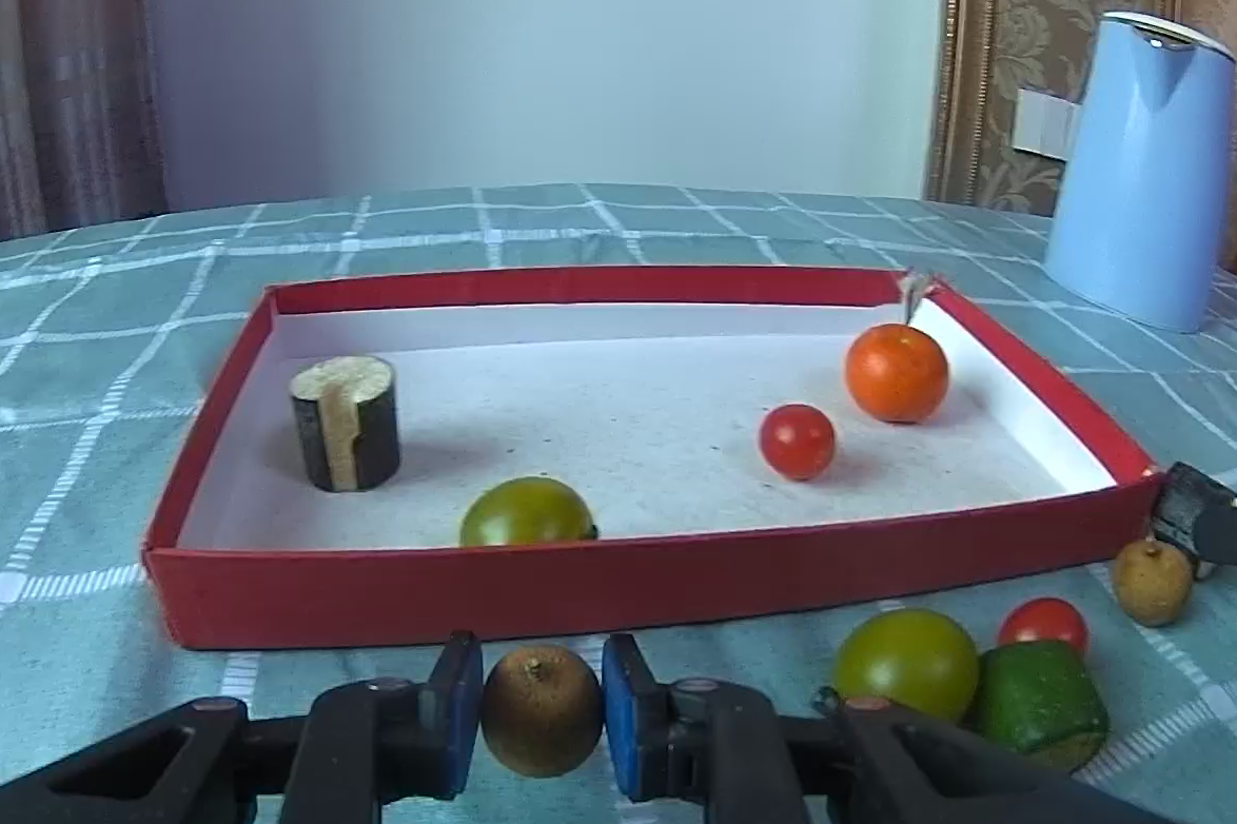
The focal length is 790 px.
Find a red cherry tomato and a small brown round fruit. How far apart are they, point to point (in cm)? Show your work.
Red cherry tomato: at (799, 440), depth ≈ 25.2 cm
Small brown round fruit: at (542, 706), depth ≈ 12.6 cm
Gap across the image ≈ 9.7 cm
Depth gap = 25.2 − 12.6 = 12.6 cm
Total distance = √(gap across the image² + depth gap²) = √(9.7² + 12.6²) = 15.9 cm
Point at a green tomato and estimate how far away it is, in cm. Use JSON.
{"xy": [916, 659], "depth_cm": 15.5}
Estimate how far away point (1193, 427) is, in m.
0.309
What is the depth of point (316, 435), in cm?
23.7
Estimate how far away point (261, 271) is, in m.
0.437
